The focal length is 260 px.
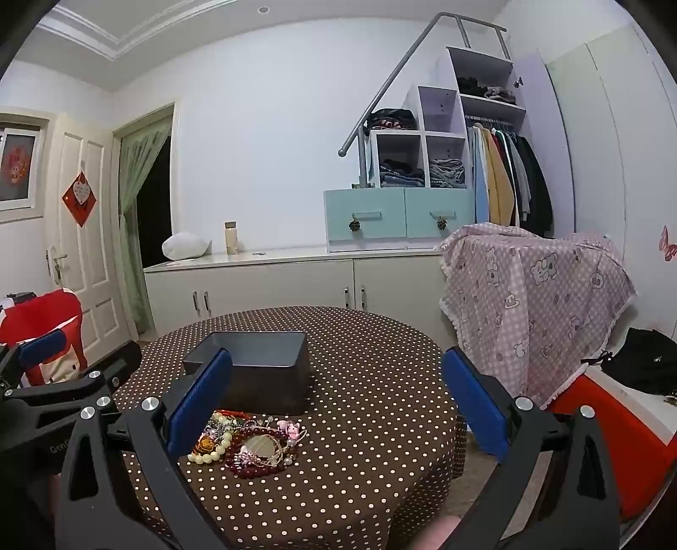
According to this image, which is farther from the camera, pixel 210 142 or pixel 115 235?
pixel 115 235

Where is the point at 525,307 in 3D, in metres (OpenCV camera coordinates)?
(0.553, 0.094, 0.624)

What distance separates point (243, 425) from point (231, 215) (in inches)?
60.38

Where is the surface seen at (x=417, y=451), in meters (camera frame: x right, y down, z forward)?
(0.075, 0.166, 0.198)

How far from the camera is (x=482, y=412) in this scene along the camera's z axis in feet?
0.228

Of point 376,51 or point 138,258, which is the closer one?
point 376,51

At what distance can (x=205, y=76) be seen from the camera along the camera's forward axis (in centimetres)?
133.6

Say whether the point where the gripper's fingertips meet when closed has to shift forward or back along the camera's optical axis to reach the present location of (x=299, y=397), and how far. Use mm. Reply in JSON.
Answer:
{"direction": "forward", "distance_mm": 134}

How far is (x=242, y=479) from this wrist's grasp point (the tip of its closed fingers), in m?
0.173

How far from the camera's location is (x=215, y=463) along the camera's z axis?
7.18 inches

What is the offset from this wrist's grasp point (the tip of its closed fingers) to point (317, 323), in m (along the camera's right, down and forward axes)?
(-0.044, 0.063, 0.407)

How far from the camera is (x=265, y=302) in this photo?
1.160 meters

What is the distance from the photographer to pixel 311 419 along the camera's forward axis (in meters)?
0.257

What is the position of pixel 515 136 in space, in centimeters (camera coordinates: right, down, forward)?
(96.1, -75.4, 102.3)

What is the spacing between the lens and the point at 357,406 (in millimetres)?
274

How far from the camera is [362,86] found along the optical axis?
134.0 cm

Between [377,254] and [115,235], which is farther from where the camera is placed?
[115,235]

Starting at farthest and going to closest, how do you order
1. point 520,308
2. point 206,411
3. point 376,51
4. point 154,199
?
point 154,199
point 376,51
point 520,308
point 206,411

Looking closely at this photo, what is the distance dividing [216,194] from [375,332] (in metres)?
1.503

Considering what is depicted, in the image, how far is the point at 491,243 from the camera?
804mm

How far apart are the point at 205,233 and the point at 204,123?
2.599 ft

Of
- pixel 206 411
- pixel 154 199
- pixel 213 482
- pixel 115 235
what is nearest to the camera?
pixel 206 411

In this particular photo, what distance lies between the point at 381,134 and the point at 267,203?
800mm

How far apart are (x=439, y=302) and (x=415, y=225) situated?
14.62 inches

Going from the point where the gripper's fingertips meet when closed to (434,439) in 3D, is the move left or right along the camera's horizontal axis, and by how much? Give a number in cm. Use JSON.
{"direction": "right", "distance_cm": 9.5}

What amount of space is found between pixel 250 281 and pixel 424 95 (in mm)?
1320

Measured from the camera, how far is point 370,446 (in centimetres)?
21.4
